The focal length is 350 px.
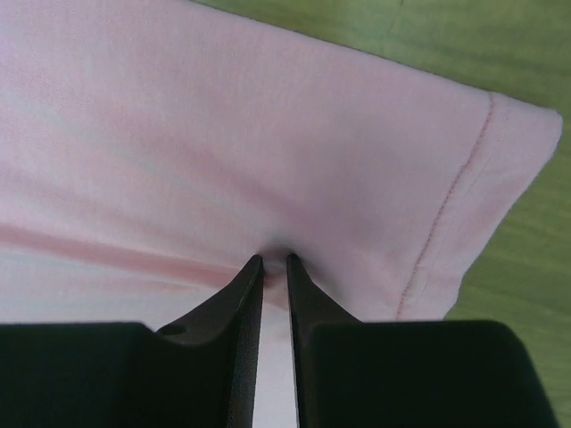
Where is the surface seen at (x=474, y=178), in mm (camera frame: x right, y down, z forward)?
(70, -14, 132)

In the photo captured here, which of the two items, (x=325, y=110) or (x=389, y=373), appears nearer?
(x=389, y=373)

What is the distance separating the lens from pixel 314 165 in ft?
0.430

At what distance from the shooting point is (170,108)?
121mm

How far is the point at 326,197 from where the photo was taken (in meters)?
0.138

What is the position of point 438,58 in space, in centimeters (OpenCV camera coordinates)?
(4.9, -5.2, 11.4)

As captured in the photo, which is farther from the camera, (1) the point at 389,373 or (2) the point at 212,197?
(2) the point at 212,197

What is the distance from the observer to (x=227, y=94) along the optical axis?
0.119 m

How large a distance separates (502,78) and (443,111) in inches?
0.83

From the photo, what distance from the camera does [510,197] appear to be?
13.7cm

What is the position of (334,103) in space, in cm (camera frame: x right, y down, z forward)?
(1.6, -3.9, 12.1)

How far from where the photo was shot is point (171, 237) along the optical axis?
5.75 inches

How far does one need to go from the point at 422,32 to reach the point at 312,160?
0.054m

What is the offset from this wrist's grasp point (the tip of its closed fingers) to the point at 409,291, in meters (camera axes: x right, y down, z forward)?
(0.060, 0.014, 0.009)

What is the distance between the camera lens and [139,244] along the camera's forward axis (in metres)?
0.148

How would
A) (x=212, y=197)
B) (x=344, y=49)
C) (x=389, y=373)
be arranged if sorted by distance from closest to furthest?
(x=389, y=373) → (x=344, y=49) → (x=212, y=197)

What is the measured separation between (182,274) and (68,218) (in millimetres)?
51

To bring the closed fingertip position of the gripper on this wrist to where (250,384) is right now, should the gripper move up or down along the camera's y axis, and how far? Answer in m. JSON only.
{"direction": "down", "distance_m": 0.028}

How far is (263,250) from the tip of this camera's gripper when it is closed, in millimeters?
7

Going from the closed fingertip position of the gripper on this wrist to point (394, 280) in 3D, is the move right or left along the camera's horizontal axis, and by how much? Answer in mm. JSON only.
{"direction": "right", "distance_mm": 53}

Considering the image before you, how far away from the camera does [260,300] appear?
0.128m

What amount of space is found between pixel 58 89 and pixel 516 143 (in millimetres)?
160

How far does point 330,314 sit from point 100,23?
0.111 meters

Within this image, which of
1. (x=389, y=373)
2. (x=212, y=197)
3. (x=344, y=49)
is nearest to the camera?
(x=389, y=373)

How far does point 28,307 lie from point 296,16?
17.3 centimetres

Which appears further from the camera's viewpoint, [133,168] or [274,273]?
[274,273]

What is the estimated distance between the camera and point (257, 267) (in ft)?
0.423
